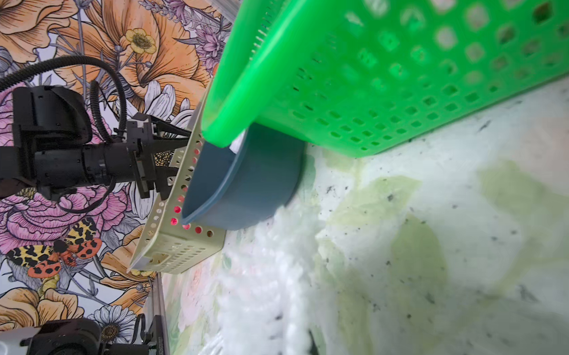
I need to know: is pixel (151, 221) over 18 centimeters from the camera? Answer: Yes.
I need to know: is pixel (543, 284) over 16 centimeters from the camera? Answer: No.
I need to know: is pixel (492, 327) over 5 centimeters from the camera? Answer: Yes.
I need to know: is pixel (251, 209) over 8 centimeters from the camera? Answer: Yes.
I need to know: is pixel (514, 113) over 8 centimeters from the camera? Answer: Yes.
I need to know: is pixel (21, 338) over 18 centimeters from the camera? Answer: Yes.
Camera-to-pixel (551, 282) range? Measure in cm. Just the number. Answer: 7.0
